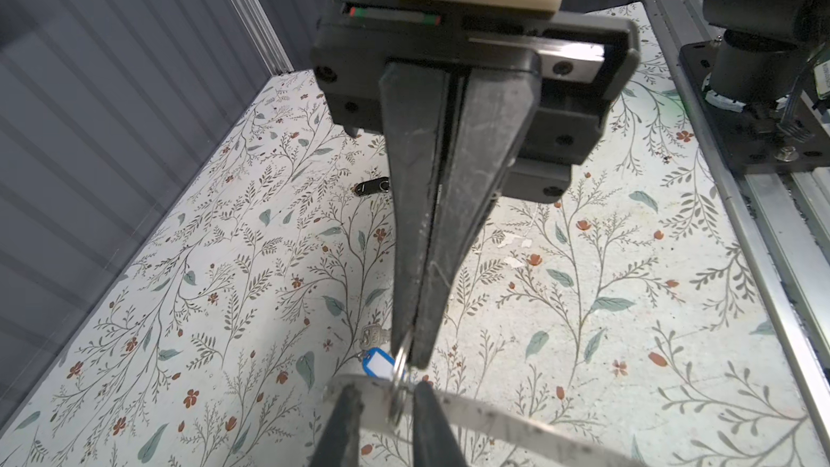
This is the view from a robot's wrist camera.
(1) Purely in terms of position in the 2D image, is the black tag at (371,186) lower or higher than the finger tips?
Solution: higher
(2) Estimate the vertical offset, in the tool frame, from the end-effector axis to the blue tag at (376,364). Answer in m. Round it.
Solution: down 0.17 metres
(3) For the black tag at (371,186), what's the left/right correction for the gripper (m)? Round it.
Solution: left 0.01 metres
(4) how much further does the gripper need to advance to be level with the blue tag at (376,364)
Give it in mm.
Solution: 158 millimetres
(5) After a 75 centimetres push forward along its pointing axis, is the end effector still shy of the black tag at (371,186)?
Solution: no
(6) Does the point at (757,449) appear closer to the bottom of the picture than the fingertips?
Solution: yes
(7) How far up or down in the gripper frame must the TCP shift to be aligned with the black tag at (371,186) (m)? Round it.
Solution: down 0.11 metres
